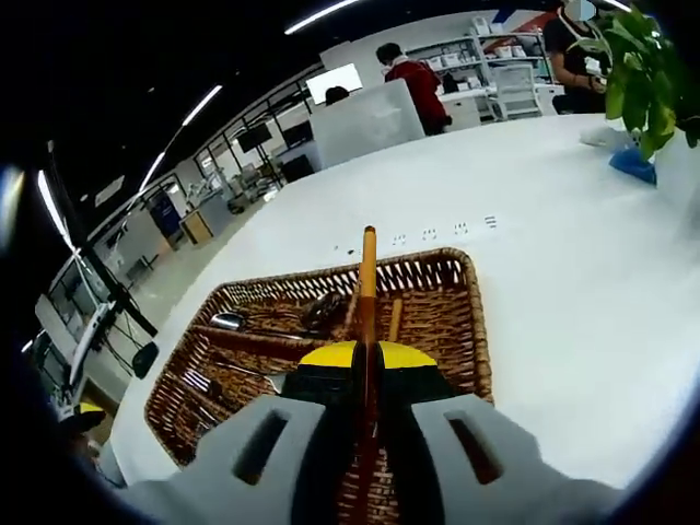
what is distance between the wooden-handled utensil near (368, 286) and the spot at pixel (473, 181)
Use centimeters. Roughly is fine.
The wooden-handled utensil near (368, 286) and the spot at pixel (473, 181) sit about 34 centimetres from each other.
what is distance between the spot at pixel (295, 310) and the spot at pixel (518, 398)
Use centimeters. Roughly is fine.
The spot at pixel (295, 310) and the spot at pixel (518, 398) sit about 25 centimetres from each other.
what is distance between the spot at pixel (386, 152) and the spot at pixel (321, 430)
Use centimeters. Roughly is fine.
The spot at pixel (386, 152) and the spot at pixel (321, 430) sit about 82 centimetres from each other.
